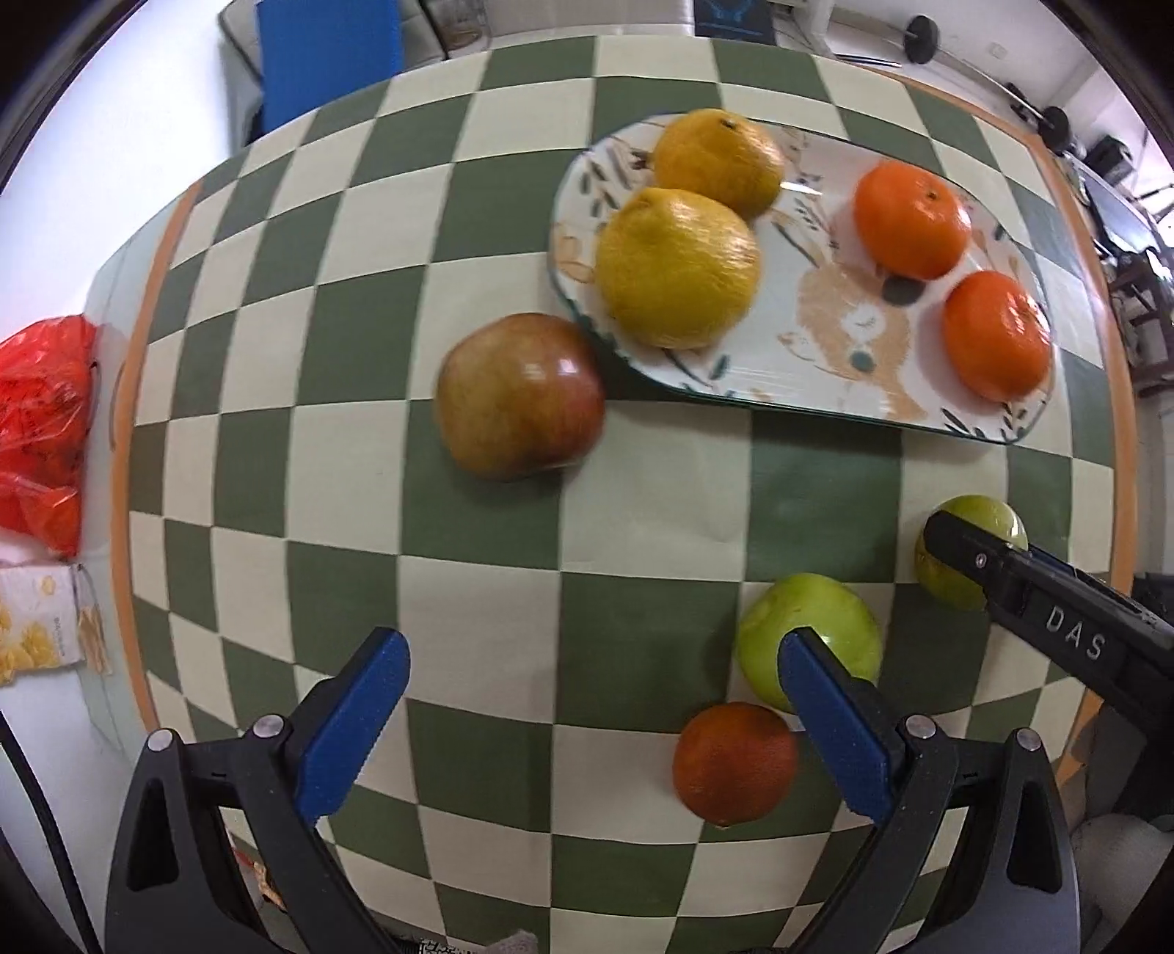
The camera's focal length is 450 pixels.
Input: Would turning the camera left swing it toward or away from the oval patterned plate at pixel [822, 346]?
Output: away from
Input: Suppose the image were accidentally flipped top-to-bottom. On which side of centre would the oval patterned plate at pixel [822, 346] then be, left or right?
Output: right
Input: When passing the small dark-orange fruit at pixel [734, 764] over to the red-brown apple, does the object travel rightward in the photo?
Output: no
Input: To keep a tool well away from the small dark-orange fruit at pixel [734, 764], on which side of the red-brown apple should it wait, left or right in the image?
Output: left
